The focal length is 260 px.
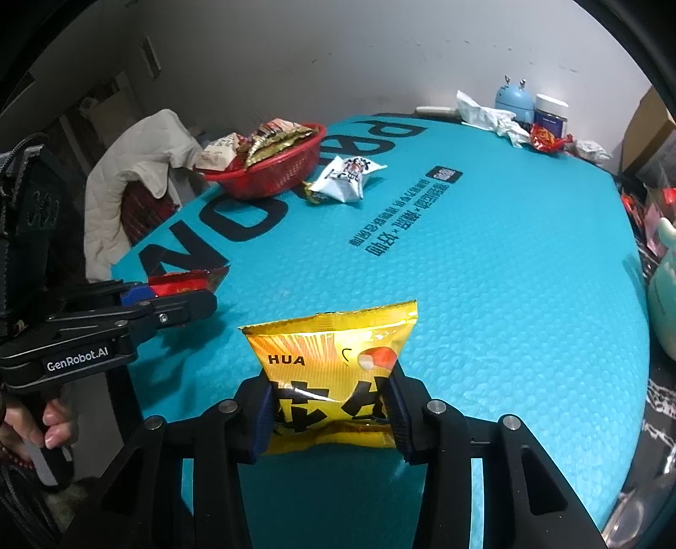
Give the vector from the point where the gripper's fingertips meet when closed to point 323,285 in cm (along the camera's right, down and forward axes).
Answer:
(-0.8, -3.9, 6.7)

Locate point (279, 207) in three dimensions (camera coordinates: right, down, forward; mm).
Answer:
(-63, -96, 292)

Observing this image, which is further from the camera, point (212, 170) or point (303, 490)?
point (212, 170)

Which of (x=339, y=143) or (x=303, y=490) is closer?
(x=303, y=490)

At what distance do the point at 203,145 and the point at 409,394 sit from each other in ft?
4.45

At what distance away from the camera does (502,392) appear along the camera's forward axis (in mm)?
113

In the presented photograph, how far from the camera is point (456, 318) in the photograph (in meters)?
0.15

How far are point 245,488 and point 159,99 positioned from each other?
2607mm

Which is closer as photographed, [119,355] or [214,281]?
[119,355]

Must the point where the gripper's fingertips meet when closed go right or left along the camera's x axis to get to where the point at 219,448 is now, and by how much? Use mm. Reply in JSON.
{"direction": "left", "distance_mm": 32}

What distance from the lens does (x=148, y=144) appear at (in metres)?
0.55

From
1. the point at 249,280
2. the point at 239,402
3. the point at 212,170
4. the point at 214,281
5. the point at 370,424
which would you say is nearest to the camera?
the point at 239,402

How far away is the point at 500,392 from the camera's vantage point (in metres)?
0.11

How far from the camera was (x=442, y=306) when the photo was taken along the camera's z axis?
160mm

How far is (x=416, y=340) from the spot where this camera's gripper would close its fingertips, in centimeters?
5.3

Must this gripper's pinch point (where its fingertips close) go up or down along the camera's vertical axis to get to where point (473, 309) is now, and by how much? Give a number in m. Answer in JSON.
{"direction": "up", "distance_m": 0.023}

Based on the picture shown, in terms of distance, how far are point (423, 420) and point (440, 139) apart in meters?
0.43

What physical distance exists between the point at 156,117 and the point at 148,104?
224.6 cm

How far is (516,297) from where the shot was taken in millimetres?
148

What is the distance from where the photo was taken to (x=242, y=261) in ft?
0.78

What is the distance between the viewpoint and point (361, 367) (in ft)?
0.31

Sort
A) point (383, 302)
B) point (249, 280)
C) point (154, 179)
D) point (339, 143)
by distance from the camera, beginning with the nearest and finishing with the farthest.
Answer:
point (383, 302) < point (249, 280) < point (339, 143) < point (154, 179)

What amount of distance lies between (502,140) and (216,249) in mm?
471

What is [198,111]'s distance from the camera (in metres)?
1.18

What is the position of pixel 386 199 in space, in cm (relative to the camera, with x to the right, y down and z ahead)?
(5.6, -9.2, 25.4)

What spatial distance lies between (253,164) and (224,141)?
7.4 cm

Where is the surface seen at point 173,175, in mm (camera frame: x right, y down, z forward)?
(-485, -343, 628)
